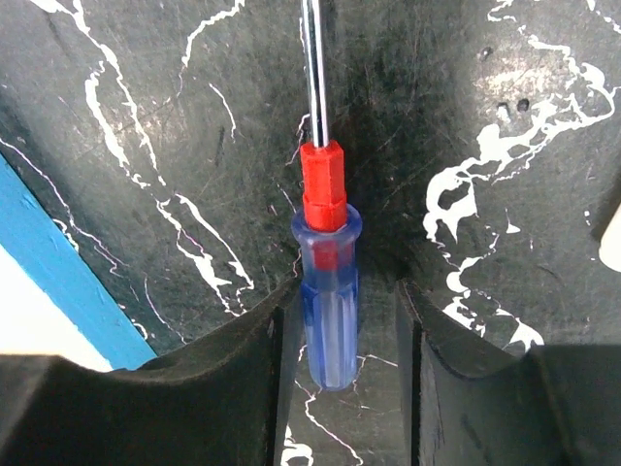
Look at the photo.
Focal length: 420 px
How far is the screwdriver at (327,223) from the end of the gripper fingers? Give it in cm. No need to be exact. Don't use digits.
four centimetres
